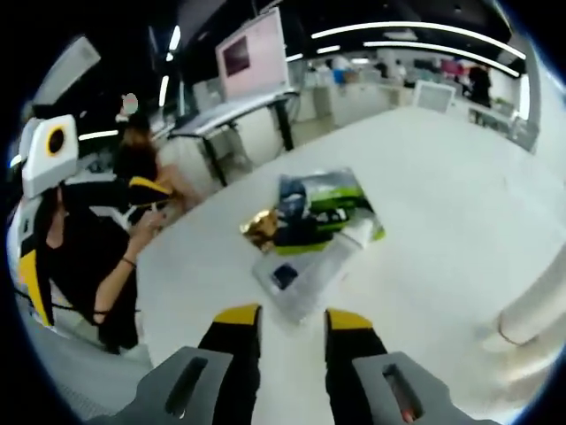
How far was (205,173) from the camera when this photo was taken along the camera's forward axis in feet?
4.65

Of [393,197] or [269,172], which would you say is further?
[269,172]

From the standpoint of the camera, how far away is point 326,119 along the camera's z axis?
2.82 m

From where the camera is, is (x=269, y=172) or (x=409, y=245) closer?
(x=409, y=245)

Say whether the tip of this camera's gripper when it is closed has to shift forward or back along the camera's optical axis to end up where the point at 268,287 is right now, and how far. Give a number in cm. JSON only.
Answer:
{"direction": "forward", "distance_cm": 4.1}

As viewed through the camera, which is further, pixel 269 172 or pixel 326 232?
pixel 269 172

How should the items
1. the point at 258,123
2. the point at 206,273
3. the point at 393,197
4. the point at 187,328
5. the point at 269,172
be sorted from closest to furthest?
the point at 187,328, the point at 206,273, the point at 393,197, the point at 269,172, the point at 258,123

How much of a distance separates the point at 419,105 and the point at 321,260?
1654mm

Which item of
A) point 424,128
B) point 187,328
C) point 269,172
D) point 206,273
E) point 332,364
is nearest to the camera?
point 332,364

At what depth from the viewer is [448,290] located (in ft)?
0.39

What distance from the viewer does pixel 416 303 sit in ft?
0.41

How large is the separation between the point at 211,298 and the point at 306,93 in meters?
3.21

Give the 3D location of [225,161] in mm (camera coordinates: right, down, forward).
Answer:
(-831, -716, 2063)

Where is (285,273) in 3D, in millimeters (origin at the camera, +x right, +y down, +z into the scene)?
(-9, 49, 175)

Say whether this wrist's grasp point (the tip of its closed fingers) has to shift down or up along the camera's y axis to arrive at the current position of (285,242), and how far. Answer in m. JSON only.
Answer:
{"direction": "up", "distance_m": 0.033}

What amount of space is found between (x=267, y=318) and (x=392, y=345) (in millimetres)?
106

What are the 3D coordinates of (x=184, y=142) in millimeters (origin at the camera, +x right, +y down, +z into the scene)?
(-847, -603, 1173)

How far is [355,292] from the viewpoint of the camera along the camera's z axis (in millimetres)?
147

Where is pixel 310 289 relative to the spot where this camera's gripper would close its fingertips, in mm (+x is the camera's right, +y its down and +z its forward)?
(1, -5, 5)

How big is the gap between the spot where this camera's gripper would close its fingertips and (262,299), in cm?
5.6

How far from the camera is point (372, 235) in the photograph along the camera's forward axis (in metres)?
0.18

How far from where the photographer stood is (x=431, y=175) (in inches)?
9.56

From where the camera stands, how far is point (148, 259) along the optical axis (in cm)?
23.6

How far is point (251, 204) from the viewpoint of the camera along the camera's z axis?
0.915ft

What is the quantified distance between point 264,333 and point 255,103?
40.3 cm

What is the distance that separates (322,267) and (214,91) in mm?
4435

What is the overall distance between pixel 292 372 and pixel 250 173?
0.34 meters
